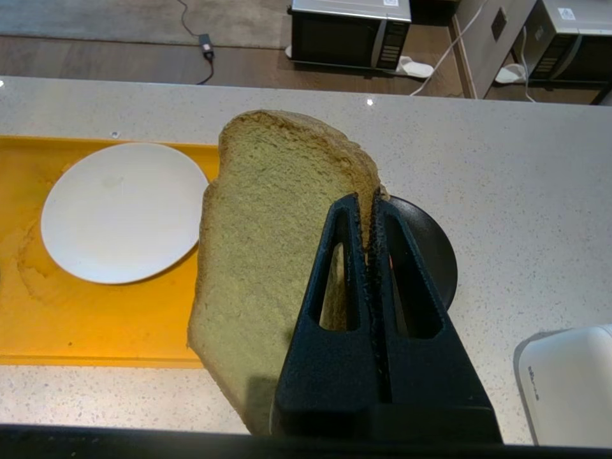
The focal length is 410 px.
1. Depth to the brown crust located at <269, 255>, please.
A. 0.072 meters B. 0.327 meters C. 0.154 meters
C
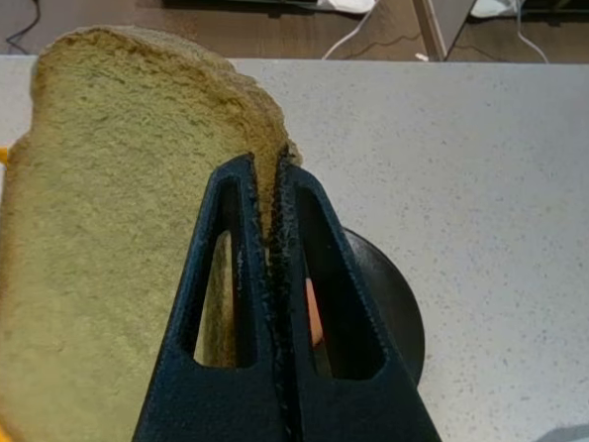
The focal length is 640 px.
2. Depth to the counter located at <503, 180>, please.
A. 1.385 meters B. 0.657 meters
B
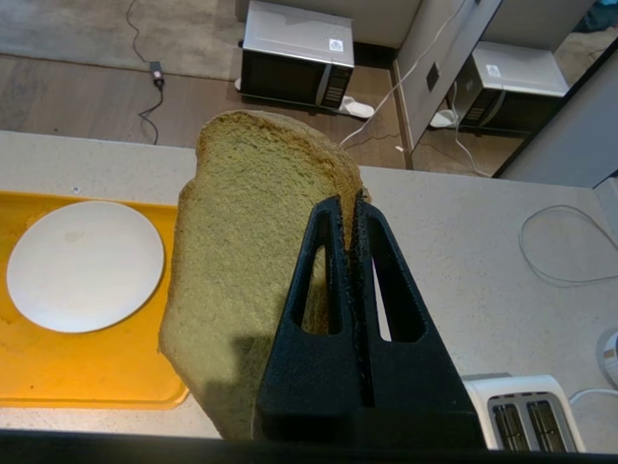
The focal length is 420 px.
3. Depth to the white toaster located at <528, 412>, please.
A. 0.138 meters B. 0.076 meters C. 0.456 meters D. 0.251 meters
C
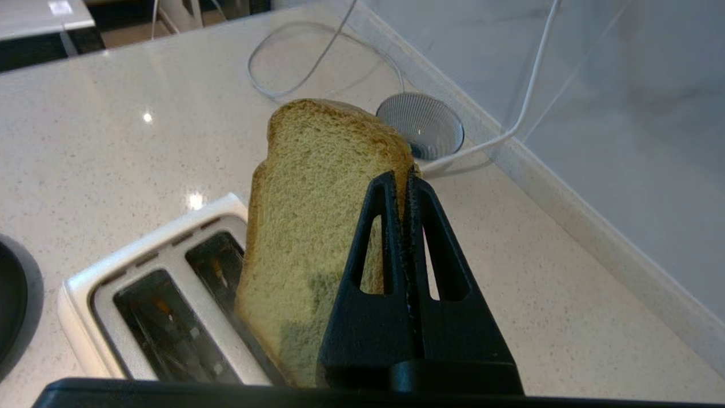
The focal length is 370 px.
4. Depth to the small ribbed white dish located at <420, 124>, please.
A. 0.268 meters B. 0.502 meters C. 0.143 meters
B
